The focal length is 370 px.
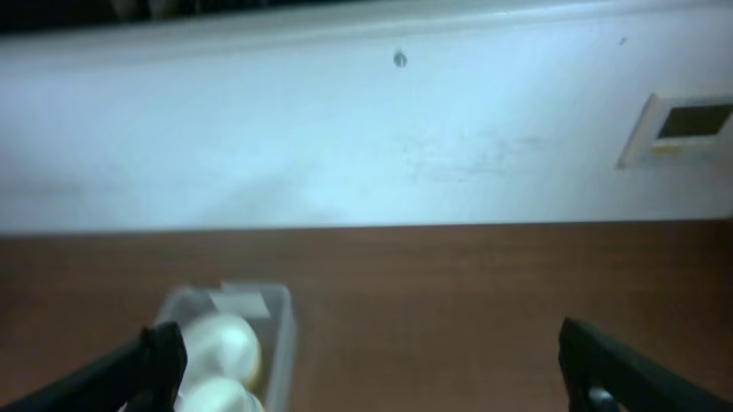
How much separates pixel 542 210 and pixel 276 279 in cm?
50.0

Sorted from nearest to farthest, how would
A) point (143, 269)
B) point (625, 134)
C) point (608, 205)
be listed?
1. point (625, 134)
2. point (608, 205)
3. point (143, 269)

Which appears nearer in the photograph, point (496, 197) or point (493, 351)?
point (493, 351)

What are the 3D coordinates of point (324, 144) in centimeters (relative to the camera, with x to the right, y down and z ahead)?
(-6.3, -9.7, 60.6)

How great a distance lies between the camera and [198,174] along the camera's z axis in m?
0.676

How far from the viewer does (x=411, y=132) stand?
0.576 m

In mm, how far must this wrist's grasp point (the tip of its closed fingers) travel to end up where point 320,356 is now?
512

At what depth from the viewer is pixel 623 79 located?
0.491 meters

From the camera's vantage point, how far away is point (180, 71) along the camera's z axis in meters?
0.529

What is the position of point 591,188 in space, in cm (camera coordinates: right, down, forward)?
(39.0, -2.8, 63.0)

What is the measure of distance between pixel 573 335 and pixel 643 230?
732mm

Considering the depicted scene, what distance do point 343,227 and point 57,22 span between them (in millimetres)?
544

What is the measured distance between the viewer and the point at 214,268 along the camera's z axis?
705 mm

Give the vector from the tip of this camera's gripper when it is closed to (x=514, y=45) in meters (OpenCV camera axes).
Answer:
(0.193, -0.238, 0.375)

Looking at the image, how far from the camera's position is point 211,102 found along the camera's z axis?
562 millimetres

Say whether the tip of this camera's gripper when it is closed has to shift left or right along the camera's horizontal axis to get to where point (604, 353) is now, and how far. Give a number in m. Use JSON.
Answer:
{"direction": "right", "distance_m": 0.048}

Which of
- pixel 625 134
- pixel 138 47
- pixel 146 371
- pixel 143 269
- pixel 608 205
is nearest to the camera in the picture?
pixel 146 371

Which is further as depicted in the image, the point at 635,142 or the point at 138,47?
the point at 635,142

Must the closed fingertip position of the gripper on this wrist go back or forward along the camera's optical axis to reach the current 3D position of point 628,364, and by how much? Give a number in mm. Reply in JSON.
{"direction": "back", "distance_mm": 28}

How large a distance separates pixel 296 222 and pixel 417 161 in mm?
284

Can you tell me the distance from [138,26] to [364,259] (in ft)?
1.628

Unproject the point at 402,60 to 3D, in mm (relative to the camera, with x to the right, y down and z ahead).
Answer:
(53, -193, 495)

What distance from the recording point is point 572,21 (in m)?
0.445

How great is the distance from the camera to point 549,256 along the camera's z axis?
0.642 m

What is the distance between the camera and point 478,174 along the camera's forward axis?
0.627 metres

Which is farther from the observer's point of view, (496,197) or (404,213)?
(404,213)

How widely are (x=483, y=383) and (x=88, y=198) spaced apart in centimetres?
80.6
